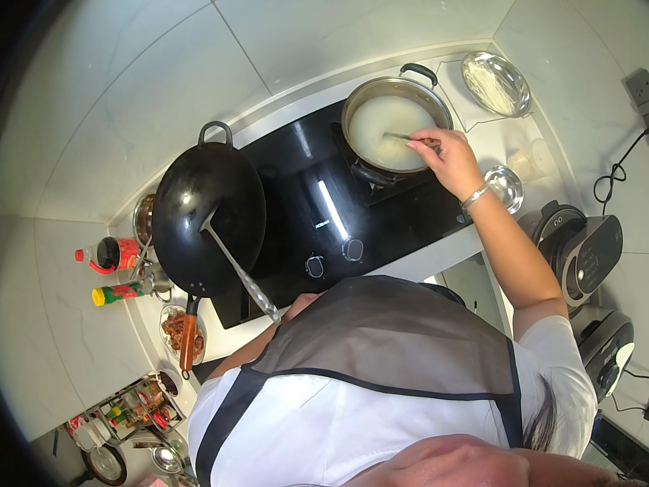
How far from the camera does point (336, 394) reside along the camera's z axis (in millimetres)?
202

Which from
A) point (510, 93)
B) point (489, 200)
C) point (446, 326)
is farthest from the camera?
point (510, 93)

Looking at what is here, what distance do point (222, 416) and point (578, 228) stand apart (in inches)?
29.00

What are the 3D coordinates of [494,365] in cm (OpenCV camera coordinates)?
(17.1, 12.8, 19.0)

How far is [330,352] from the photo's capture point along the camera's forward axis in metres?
0.236

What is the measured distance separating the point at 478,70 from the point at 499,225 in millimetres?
540

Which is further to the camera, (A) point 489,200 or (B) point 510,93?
(B) point 510,93

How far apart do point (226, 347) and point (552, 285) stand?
2.532 ft

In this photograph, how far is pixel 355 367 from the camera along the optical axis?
8.70 inches

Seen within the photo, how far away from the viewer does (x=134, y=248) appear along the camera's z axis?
64.2 cm

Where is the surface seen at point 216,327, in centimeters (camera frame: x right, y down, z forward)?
(-31.9, 24.2, 64.9)

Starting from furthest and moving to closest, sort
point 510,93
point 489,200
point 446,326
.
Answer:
point 510,93 → point 489,200 → point 446,326

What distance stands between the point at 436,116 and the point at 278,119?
400mm

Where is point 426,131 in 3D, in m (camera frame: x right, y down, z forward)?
(0.150, -0.170, 0.328)

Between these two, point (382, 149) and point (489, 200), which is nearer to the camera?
point (489, 200)

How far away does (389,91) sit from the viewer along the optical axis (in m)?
0.453

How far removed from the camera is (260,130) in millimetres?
621

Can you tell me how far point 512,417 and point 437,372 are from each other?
9.5 centimetres

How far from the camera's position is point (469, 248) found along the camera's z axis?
50.4 centimetres

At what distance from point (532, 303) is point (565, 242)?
0.819 feet

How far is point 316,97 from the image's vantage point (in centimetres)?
58.3

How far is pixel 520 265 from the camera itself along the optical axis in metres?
0.276

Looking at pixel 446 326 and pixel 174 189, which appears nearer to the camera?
pixel 446 326
